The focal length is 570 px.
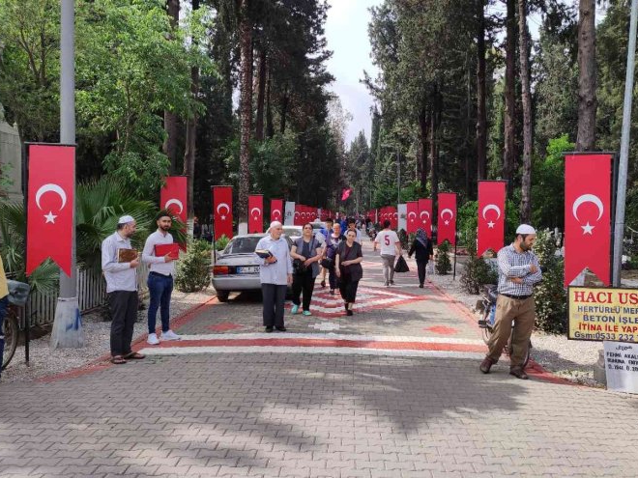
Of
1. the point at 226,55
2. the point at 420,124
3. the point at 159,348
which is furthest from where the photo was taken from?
the point at 420,124

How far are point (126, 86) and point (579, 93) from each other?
995 centimetres

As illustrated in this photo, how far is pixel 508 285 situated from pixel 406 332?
317 cm

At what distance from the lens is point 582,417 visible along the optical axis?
558 centimetres

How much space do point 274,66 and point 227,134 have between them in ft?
39.6

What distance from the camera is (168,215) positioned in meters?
9.20

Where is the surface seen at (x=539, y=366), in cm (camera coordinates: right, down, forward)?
(304, 176, 777)

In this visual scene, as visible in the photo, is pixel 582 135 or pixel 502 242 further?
pixel 502 242

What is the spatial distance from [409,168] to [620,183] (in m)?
62.0

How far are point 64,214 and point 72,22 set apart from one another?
118 inches

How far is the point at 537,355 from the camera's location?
329 inches

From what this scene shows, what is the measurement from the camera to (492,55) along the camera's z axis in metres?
28.1

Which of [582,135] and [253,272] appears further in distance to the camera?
[253,272]

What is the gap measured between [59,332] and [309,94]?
120 feet

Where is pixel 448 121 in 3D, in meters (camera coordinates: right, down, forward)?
(10.06, -9.18, 44.28)

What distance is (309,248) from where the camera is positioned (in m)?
11.1

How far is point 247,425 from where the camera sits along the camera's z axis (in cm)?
516

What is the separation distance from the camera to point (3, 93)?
42.9 ft

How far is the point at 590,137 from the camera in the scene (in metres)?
8.90

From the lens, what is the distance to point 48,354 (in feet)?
26.0

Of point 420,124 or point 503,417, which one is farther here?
point 420,124

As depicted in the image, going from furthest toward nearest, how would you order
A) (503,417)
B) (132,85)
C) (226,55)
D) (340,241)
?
(226,55)
(132,85)
(340,241)
(503,417)

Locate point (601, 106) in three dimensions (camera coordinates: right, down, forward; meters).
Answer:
(19.47, -9.12, 38.62)
